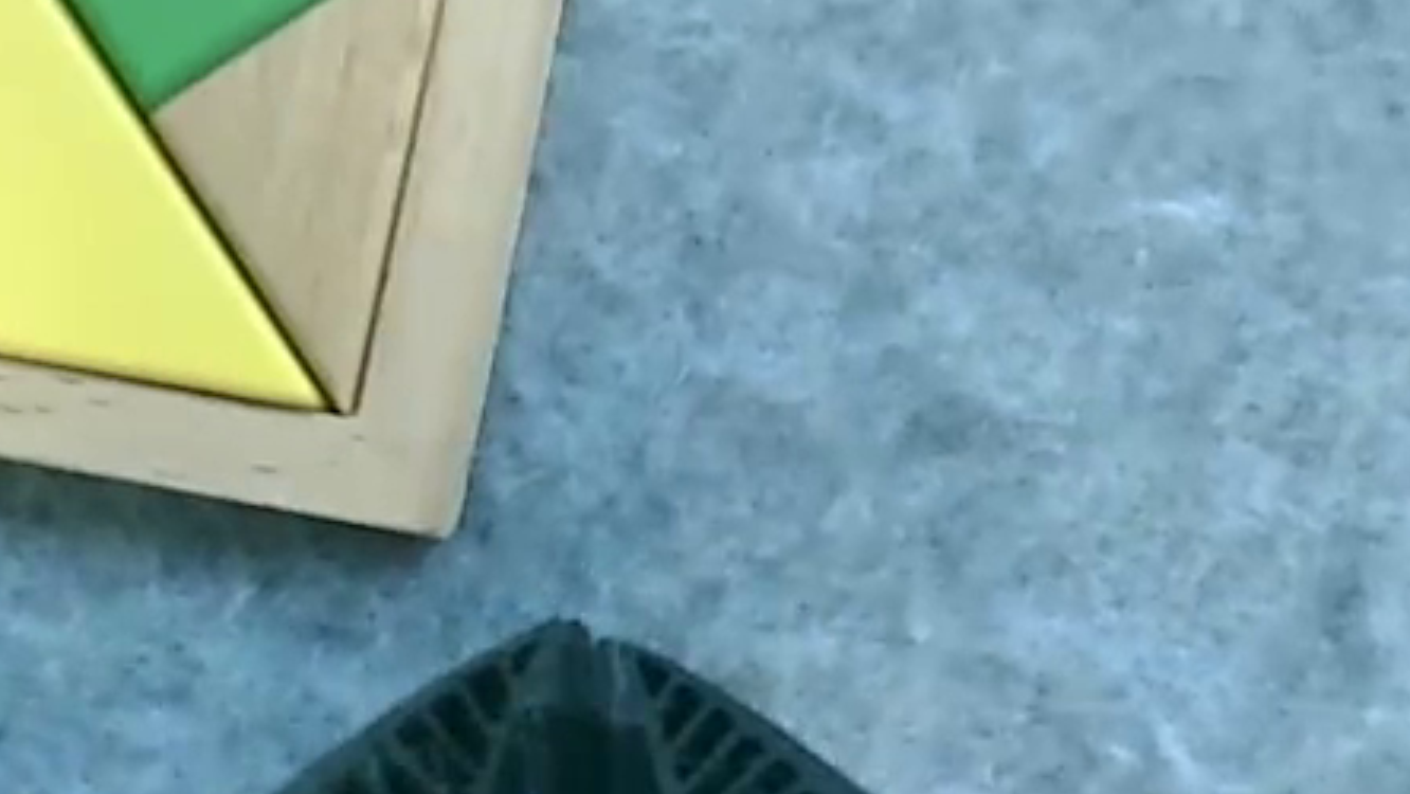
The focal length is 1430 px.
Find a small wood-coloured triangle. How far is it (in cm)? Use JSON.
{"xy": [312, 160], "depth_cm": 13.4}
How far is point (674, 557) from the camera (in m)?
0.136
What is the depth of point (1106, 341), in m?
0.137
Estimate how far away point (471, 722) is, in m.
0.113
